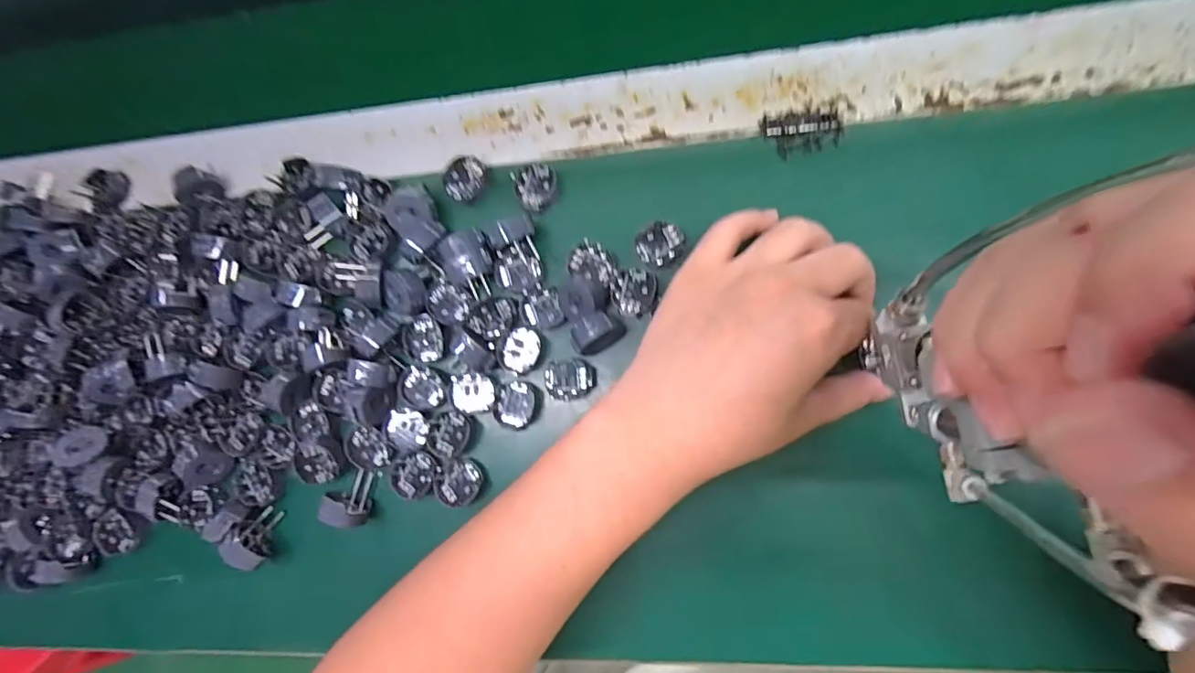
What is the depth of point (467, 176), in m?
0.337
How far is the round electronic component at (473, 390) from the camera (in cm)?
33.0
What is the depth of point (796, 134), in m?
0.317
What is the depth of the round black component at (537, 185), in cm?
33.7
